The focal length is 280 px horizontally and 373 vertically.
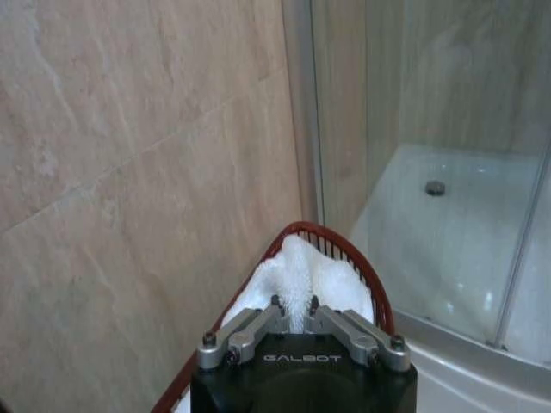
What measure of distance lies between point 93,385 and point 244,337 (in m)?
0.271

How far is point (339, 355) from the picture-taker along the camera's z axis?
12.6cm

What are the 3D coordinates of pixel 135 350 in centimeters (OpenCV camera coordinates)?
(-17.1, 12.8, 33.5)

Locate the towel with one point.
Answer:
[297,266]

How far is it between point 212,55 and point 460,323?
0.551 metres

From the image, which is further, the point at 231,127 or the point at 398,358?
the point at 231,127

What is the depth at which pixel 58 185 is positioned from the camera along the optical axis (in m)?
0.249

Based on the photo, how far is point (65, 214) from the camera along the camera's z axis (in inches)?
10.08

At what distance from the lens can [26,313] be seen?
244mm

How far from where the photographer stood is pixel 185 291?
0.384 meters

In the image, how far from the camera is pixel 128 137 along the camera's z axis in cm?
29.1

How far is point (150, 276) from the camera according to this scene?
337 millimetres

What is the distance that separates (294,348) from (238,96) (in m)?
0.332

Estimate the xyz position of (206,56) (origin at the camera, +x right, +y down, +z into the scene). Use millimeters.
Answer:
(-91, -144, 353)

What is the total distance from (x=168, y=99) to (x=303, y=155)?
28.9 centimetres

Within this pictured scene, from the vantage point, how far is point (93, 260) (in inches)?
11.08

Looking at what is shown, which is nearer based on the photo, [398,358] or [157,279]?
[398,358]
